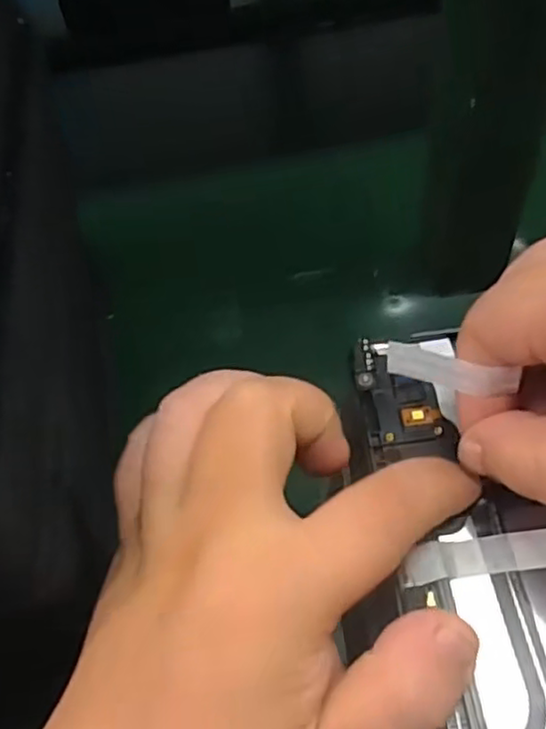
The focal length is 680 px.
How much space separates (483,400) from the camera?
17.2 centimetres

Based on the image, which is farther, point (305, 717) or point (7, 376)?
point (7, 376)

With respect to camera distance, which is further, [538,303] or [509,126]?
[509,126]

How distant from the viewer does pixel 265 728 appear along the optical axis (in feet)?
0.483

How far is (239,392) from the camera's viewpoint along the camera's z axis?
17.0 centimetres

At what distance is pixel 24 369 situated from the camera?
0.200 metres

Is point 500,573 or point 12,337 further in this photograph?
point 12,337

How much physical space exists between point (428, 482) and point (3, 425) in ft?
0.355

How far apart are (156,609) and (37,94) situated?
0.221 m

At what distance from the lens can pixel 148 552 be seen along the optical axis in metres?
0.172

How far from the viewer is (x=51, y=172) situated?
28.2 centimetres

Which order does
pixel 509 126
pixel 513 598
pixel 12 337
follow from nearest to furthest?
pixel 513 598
pixel 12 337
pixel 509 126

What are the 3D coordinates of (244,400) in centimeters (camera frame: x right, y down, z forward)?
(-0.7, 0.9, 16.9)

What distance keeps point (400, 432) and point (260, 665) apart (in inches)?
3.03

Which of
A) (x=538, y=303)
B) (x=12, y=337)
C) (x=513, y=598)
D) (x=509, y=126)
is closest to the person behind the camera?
(x=538, y=303)

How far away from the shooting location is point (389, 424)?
0.200 metres

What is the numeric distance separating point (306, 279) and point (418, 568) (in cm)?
25.0

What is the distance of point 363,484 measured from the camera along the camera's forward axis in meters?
0.163

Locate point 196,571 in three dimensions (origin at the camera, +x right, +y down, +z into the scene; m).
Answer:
(-0.018, 0.049, 0.163)

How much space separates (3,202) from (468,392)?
155mm

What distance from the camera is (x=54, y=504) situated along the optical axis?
19.7 cm

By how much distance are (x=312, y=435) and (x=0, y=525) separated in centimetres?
7.8

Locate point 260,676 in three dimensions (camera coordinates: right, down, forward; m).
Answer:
(-0.002, 0.068, 0.150)
